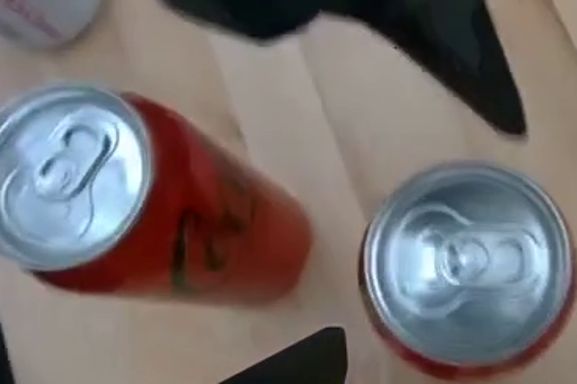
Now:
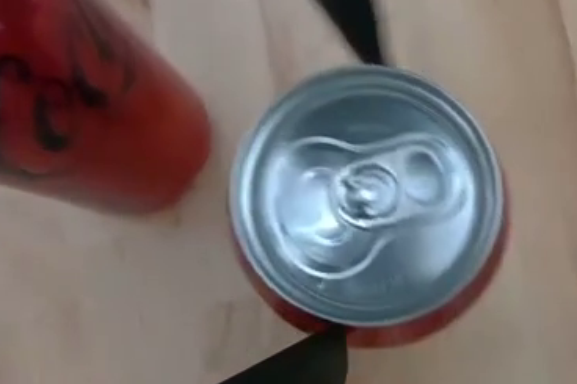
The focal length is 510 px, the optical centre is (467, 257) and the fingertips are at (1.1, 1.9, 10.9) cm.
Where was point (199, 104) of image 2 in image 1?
[300, 207]
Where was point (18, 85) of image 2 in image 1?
[194, 229]
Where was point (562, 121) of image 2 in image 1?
out of view
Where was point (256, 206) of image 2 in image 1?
[382, 274]
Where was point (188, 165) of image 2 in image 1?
[298, 258]
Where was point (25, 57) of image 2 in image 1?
[196, 208]
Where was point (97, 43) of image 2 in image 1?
[234, 185]
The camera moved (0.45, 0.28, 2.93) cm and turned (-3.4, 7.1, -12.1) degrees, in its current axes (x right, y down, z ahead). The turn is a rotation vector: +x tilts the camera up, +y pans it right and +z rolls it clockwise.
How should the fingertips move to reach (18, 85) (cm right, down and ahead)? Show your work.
In image 1: (194, 229)
Lens distortion: small
With the camera's turn undone = (194, 229) rotated by (3.4, -7.1, 12.1) degrees = (121, 126)
Parallax in x = 121 - 18 = 103 px
Pixels from centre = 121 - 467 = -346 px
Depth = (focal length × move right - pixels from centre × move ahead) / parallax = (510 × 0.45 - (-346) × 2.93) / 103 = (229.5 - (-1013.78)) / 103 = 1243.28 / 103 = 12.1 cm
Right of the camera = (x - centre x) × depth / focal length = (18 - 467) × 12.1 / 510 = -10.7 cm
Down from the camera = (y - centre y) × depth / focal length = (85 - 257) × 12.1 / 510 = -4.1 cm
Offset = (right, down, depth) - fingertips = (-10.7, -4.1, 12.1) - (1.1, 1.9, 10.9) = (-11.8, -6.0, 1.2) cm
Between the fingers? no
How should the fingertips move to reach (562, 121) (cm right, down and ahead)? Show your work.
In image 1: out of view, so can't triangulate
Estimated depth ≈ 23.9 cm
Right of the camera = (x - centre x) × depth / focal length = (562 - 467) × 23.9 / 510 = 4.5 cm
Down from the camera = (y - centre y) × depth / focal length = (121 - 257) × 23.9 / 510 = -6.4 cm
Offset = (right, down, depth) - fingertips = (4.5, -6.4, 23.9) - (1.1, 1.9, 10.9) = (3.4, -8.3, 13.0) cm
Between the fingers? no
